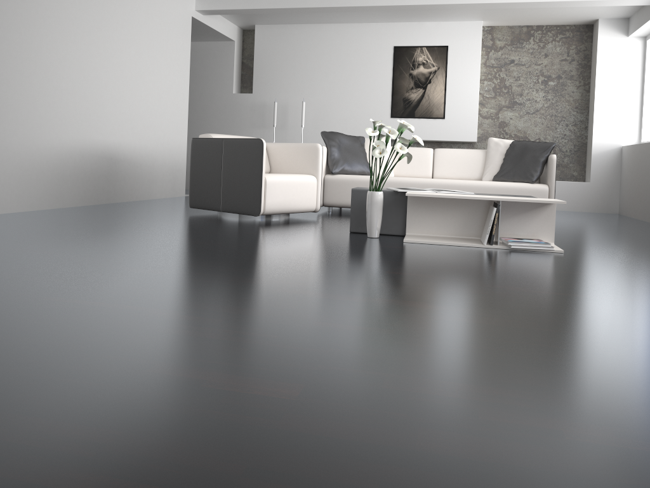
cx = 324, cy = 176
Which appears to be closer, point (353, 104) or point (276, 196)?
point (276, 196)

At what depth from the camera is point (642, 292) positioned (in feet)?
7.66

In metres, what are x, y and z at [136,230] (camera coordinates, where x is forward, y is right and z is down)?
(3.59, -1.21, 0.35)

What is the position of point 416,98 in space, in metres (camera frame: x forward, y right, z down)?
(7.76, 1.27, -1.08)

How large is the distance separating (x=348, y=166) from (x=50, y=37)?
2.91 meters

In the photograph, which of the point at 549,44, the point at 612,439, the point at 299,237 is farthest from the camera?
the point at 549,44

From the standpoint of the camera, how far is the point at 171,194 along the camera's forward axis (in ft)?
22.0

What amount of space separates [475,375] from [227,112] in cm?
748

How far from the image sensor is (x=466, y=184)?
5.29 metres

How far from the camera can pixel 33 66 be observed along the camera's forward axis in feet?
14.7

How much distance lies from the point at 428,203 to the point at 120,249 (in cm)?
201

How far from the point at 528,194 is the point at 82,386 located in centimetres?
468

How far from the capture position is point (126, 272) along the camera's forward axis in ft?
7.56

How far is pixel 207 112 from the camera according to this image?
850cm

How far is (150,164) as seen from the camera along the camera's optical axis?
6232 millimetres

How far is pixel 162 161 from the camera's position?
21.3ft

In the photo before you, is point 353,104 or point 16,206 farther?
point 353,104

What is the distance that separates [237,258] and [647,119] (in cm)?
633

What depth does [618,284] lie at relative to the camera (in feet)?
8.18

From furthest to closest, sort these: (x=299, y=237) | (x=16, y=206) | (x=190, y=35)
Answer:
(x=190, y=35)
(x=16, y=206)
(x=299, y=237)

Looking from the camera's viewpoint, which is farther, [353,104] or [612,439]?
[353,104]

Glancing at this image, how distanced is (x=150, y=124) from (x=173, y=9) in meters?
1.44

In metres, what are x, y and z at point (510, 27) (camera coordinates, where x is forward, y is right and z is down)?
(7.73, 2.56, -2.07)
